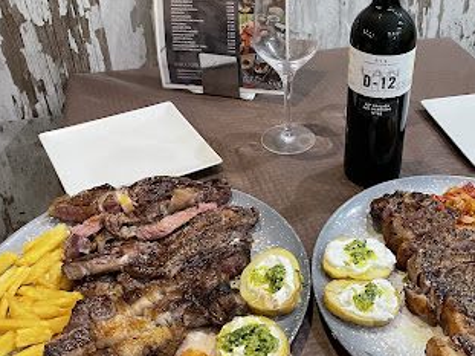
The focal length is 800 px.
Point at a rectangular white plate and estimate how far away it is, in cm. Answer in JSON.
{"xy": [127, 148], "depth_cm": 98.0}
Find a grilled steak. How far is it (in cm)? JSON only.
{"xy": [145, 278], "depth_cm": 79.2}
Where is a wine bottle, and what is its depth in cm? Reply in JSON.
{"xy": [379, 71], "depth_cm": 84.3}
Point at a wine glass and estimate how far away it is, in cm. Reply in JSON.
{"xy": [286, 45], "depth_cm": 98.4}
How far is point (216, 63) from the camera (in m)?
1.10
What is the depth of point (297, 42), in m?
0.98
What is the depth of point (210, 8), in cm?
106.7
